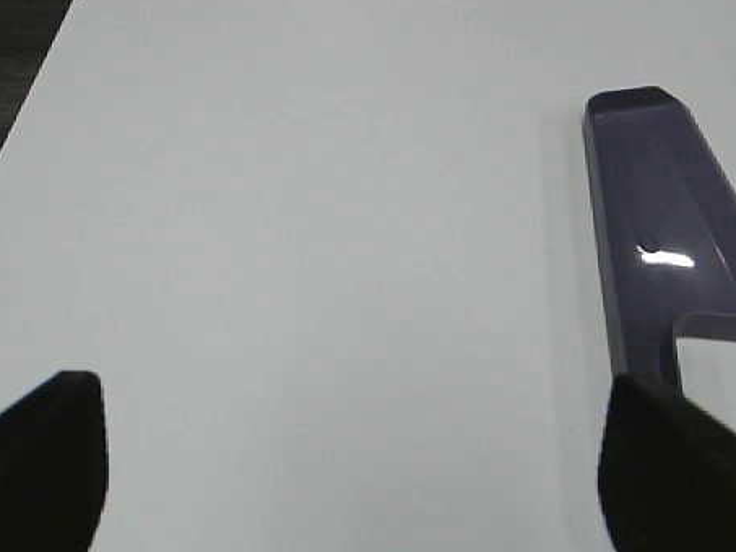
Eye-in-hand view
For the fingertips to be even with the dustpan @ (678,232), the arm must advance 12.7 inches.
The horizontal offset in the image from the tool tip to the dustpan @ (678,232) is 7.4 inches right.
